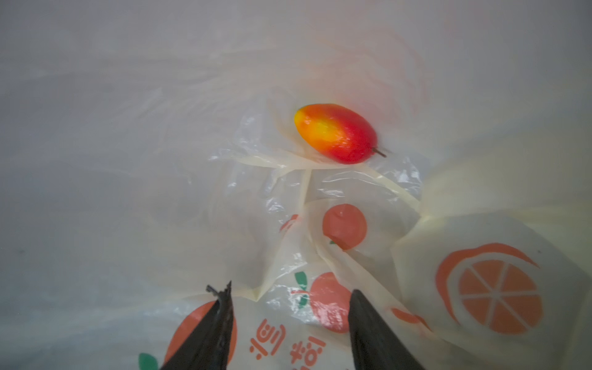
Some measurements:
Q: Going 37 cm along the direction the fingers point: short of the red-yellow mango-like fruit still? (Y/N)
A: N
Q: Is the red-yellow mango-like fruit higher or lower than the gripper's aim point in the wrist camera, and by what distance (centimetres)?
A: up 3.6 cm
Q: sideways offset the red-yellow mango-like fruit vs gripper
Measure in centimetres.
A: right 4.5 cm
